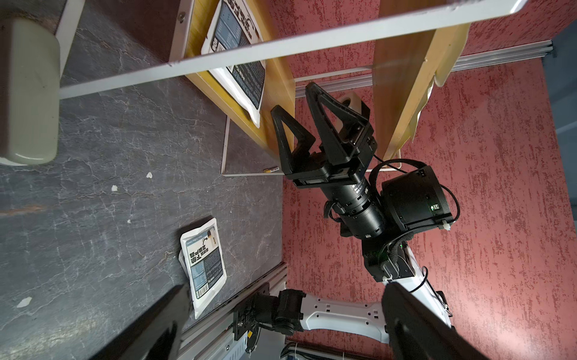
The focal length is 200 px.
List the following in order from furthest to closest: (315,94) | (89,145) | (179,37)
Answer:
(89,145), (315,94), (179,37)

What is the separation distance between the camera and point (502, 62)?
735 millimetres

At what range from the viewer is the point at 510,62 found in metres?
0.73

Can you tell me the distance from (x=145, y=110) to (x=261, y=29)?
192 millimetres

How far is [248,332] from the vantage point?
0.54 m

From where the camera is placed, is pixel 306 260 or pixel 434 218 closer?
pixel 434 218

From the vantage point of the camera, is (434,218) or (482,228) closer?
(434,218)

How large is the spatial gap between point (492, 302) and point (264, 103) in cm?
92.3

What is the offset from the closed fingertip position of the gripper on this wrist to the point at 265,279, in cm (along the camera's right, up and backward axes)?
(-6.6, -25.6, -56.3)

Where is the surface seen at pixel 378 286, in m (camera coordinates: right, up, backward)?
(0.342, -0.379, -0.754)

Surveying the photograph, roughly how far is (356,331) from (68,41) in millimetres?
624

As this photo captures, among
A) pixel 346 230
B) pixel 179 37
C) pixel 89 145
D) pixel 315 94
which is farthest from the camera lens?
pixel 346 230

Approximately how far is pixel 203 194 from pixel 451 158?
85.1 centimetres

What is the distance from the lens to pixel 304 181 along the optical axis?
257mm

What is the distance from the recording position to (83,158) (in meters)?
0.22

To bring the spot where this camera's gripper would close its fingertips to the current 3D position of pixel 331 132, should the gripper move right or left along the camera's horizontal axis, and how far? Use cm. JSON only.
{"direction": "right", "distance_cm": 4.4}

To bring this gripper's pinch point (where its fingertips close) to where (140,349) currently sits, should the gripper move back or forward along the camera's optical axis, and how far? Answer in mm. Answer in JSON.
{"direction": "back", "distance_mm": 31}

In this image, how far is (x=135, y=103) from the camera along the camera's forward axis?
27.4 centimetres

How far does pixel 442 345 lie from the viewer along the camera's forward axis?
0.200 feet

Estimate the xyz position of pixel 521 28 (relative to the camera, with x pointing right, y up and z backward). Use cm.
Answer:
(74.5, 44.5, -64.0)

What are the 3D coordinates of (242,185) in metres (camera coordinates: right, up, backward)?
(-0.116, -0.018, -0.540)

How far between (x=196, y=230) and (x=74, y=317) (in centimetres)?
16.9

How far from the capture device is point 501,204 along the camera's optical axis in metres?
0.68

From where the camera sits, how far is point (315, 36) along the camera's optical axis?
0.12 meters

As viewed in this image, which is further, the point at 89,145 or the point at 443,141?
the point at 443,141

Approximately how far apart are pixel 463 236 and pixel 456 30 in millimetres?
823

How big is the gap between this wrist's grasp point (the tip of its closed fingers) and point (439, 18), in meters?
0.15
